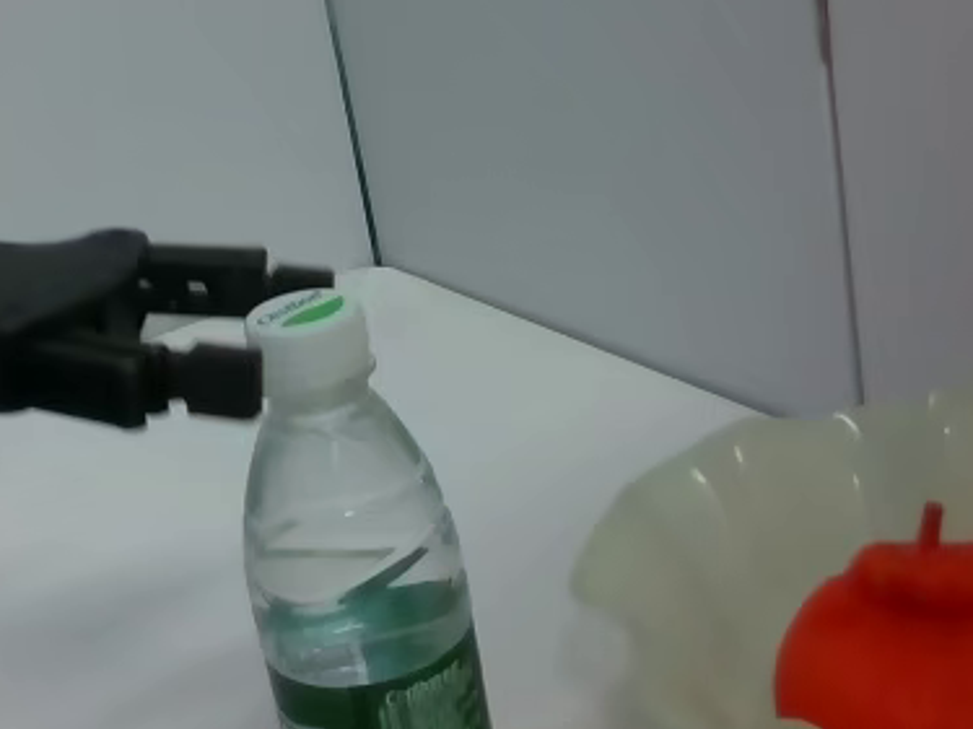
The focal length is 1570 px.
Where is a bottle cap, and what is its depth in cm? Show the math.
Position in the image: (310, 335)
Opposite edges: (263, 356), (367, 322)
Size in pixels = sqrt((367 - 263)^2 + (356 - 322)^2) = 109 px
Physical size ≈ 2.9 cm
Distance from the camera = focal length * physical size / size in pixels = 1570 * 2.9 / 109 = 41.8 cm
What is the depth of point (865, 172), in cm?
60.8
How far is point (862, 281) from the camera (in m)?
0.627
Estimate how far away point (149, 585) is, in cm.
66.5
